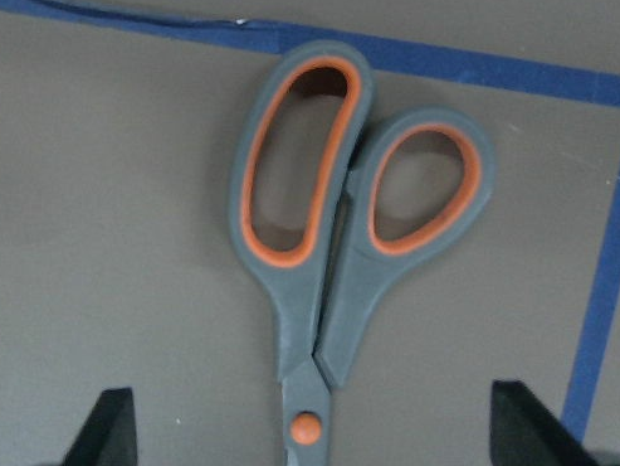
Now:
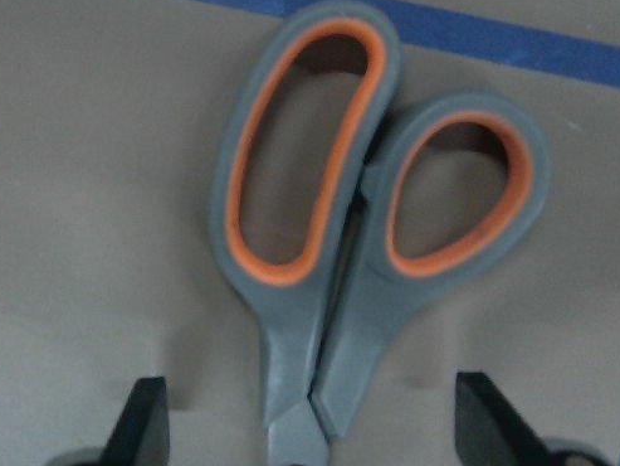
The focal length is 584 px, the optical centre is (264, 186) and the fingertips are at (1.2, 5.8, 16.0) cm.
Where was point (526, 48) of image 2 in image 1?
[473, 68]
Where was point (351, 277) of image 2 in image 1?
[342, 259]
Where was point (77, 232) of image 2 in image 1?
[120, 234]
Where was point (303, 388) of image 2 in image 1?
[308, 348]
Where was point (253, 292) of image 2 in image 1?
[265, 274]
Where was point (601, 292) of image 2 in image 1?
[543, 258]
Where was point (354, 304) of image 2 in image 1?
[345, 279]
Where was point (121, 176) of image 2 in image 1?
[154, 187]
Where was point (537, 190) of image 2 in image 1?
[486, 182]
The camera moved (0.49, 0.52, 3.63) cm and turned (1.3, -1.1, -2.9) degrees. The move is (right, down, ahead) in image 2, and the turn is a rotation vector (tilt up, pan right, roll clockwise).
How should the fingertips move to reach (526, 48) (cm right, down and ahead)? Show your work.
In image 1: (473, 68)
Lens distortion: small
With the camera's turn undone = (473, 68) rotated by (-1.3, 1.1, 2.9) degrees = (490, 92)
Disparity in y = 92 - 48 = 44 px
Pixels from centre = 92 - 186 = -94 px
Depth = (focal length · move down - pixels from centre · move ahead) / disparity = (584 · 0.52 - (-94) · 3.63) / 44 = (303.68 - (-341.22)) / 44 = 644.9 / 44 = 14.7 cm
Right of the camera = (x - centre x) · depth / focal length = (526 - 264) · 14.7 / 584 = 6.6 cm
Down from the camera = (y - centre y) · depth / focal length = (48 - 186) · 14.7 / 584 = -3.5 cm
Offset = (right, down, depth) - fingertips = (6.6, -3.5, 14.7) - (1.2, 5.8, 16.0) = (5.4, -9.3, -1.3) cm
Between the fingers? no
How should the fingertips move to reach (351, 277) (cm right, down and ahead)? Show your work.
In image 1: (342, 259)
Lens distortion: small
With the camera's turn undone = (342, 259) rotated by (-1.3, 1.1, 2.9) degrees = (350, 277)
Disparity in x = 350 - 351 = -1 px, too small to triangulate
Depth ≈ 14.4 cm
Right of the camera = (x - centre x) · depth / focal length = (351 - 264) · 14.4 / 584 = 2.1 cm
Down from the camera = (y - centre y) · depth / focal length = (277 - 186) · 14.4 / 584 = 2.2 cm
Offset = (right, down, depth) - fingertips = (2.1, 2.2, 14.4) - (1.2, 5.8, 16.0) = (0.9, -3.6, -1.6) cm
Between the fingers? no
